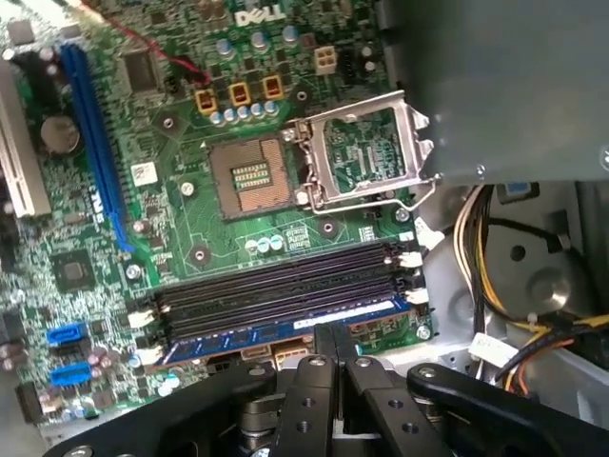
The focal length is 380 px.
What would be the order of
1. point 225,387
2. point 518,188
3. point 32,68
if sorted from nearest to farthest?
point 225,387
point 32,68
point 518,188

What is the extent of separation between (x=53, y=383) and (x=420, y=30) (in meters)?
0.275

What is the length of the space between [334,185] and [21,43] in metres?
0.183

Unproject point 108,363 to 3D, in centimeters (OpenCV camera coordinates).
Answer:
(-11.5, 7.6, 21.8)

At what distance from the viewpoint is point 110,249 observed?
0.698ft

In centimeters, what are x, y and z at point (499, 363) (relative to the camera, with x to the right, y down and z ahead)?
(10.5, 7.1, 20.2)

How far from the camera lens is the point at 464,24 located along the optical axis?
0.458ft

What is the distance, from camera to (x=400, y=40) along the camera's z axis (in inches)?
8.23

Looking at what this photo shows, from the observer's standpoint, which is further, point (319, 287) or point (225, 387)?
point (319, 287)

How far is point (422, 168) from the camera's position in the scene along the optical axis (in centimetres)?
19.3

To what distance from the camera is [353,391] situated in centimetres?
10.6

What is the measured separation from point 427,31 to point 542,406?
15.7 cm

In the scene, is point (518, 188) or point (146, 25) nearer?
point (146, 25)

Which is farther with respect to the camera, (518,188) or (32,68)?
(518,188)

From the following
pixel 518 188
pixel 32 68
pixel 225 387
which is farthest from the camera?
pixel 518 188

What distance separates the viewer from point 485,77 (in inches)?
5.27

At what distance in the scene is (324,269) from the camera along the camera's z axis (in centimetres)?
21.4

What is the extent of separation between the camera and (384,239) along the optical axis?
0.218 m

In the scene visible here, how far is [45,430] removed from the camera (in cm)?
22.9

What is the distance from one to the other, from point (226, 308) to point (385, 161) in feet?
0.406

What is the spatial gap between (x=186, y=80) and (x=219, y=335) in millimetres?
142

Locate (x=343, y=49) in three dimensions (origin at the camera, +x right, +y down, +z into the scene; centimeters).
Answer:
(2.1, -10.1, 20.7)

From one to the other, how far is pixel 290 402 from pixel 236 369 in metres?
0.026
